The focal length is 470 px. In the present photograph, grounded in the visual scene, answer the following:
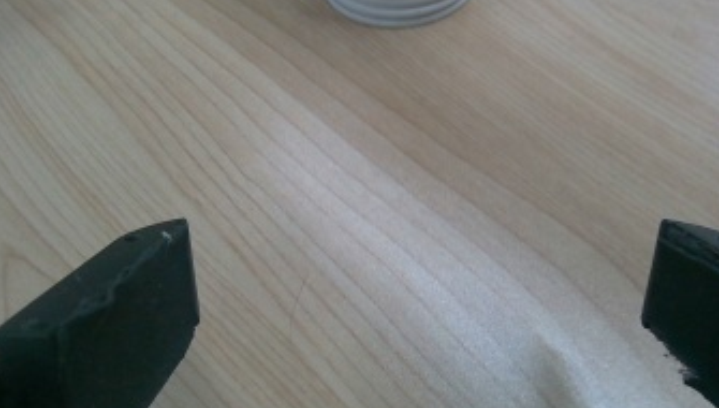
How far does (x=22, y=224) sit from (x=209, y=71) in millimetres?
88

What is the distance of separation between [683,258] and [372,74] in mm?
132

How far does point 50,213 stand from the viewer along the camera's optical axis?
0.549 ft

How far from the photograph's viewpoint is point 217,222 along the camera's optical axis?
0.16 m

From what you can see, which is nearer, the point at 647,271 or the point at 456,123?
the point at 647,271

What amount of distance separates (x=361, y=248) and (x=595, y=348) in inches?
2.86

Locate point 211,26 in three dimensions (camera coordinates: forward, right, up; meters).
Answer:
(0.209, -0.065, 0.079)

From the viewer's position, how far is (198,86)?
0.19 metres

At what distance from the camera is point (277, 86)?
0.19 m

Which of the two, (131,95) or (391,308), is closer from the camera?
(391,308)

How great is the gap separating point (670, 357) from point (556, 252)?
0.131 ft

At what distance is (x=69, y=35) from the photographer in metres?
0.22

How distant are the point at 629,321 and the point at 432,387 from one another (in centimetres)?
5.9

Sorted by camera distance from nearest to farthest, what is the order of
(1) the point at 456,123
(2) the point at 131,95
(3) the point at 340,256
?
(3) the point at 340,256, (1) the point at 456,123, (2) the point at 131,95

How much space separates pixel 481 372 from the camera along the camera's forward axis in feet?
0.41

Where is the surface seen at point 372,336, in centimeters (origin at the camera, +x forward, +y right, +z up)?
(13.3, 0.4, -3.8)

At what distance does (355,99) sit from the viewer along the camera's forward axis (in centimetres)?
17.9

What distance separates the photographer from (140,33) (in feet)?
0.69

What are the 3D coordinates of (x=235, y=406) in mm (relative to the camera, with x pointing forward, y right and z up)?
(128, -34, -55)

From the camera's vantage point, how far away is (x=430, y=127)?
0.552 ft

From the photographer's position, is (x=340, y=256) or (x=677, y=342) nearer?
(x=677, y=342)

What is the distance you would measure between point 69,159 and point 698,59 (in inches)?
9.48

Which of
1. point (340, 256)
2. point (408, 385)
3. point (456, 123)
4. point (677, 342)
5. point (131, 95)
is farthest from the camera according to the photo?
point (131, 95)
